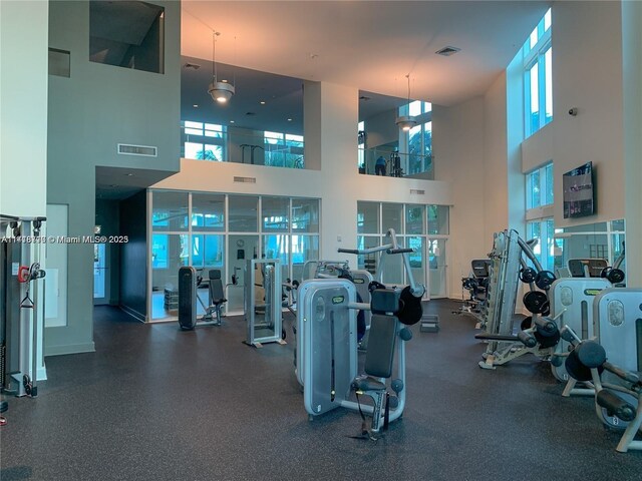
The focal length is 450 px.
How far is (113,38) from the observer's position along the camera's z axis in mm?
8109

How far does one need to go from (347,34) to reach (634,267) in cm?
614

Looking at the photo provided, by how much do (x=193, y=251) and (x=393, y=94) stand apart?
21.5ft

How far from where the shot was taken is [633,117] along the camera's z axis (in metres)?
5.64

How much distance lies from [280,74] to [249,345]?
6.56m

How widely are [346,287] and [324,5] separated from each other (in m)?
5.42

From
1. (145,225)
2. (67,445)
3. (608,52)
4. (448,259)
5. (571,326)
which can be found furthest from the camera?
(448,259)

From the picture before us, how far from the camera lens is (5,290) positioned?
4.09m

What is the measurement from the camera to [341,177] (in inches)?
432

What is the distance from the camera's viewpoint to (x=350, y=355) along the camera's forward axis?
4.07 m

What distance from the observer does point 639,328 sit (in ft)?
11.5

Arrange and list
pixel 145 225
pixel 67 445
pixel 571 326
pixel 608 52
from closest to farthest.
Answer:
pixel 67 445 < pixel 571 326 < pixel 608 52 < pixel 145 225

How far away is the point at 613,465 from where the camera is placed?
2.95 metres

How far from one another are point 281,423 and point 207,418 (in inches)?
25.5

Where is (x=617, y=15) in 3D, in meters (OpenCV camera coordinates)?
(3.88, -2.95, 5.84)

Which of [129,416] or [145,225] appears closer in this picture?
[129,416]

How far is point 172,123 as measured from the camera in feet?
22.8

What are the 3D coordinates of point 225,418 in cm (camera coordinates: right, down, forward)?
(-81, 151, 378)

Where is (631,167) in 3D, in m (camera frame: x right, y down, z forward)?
(3.92, -0.92, 5.63)

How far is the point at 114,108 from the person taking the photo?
6.58 metres

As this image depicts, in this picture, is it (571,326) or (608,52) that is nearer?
(571,326)

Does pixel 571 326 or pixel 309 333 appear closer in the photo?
pixel 309 333

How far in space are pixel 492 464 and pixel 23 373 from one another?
4266 mm
